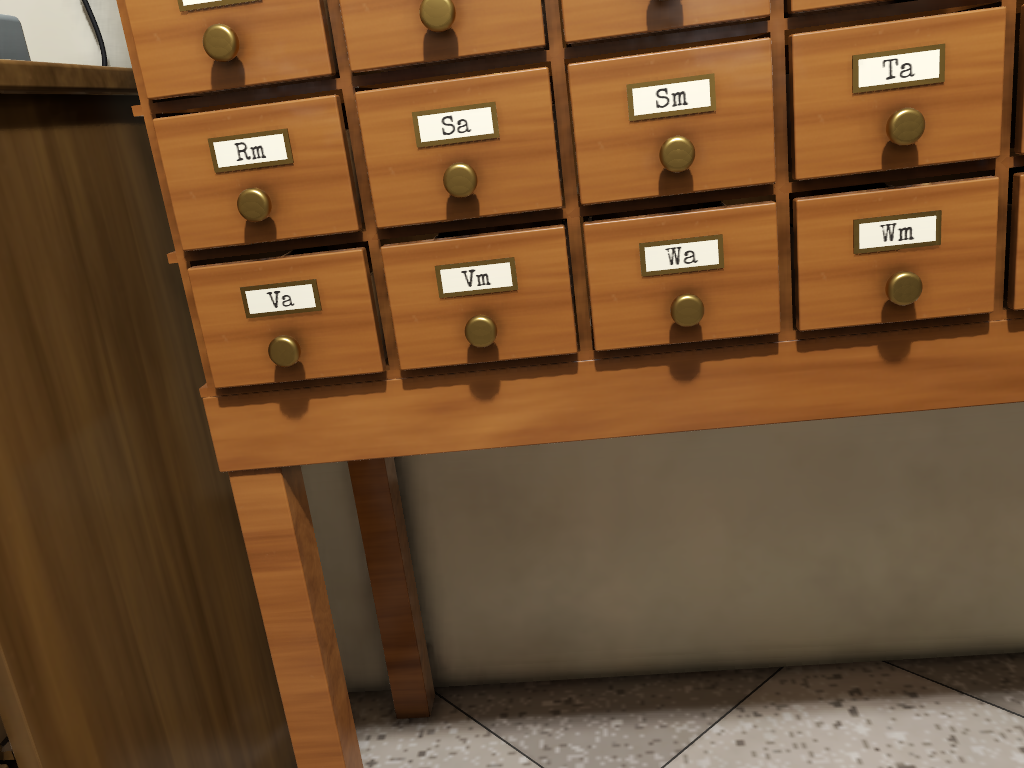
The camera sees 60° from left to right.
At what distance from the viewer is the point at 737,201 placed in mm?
862

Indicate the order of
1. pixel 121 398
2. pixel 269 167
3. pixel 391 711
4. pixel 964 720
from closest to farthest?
pixel 269 167 → pixel 121 398 → pixel 964 720 → pixel 391 711

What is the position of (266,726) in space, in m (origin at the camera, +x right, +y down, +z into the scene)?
(-0.310, 0.433, 1.118)

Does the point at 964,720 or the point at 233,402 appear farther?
the point at 964,720

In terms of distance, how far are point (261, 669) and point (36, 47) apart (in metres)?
0.823

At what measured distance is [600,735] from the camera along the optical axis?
47.05 inches

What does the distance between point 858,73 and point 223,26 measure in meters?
0.461

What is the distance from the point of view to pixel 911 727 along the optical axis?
1138mm

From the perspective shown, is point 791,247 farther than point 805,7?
Yes

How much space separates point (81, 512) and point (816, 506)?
0.904 m

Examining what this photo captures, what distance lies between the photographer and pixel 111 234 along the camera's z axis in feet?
2.840

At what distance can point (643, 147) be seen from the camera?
667 mm

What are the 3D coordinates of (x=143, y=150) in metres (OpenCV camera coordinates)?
(-0.393, -0.249, 0.945)

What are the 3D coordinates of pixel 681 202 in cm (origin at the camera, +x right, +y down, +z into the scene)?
(13.2, -14.2, 69.1)

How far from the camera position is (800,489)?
1.200m

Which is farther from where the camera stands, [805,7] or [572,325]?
[572,325]

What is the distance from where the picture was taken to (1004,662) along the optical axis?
4.056 ft

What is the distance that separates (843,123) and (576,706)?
0.903 metres

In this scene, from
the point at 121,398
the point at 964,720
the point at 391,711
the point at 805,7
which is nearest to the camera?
the point at 805,7

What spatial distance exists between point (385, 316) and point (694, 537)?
671mm

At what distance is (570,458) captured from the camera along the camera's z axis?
121.0 centimetres

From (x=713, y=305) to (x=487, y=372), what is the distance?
0.193 m

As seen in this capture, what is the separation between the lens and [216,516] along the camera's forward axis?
103.4 centimetres
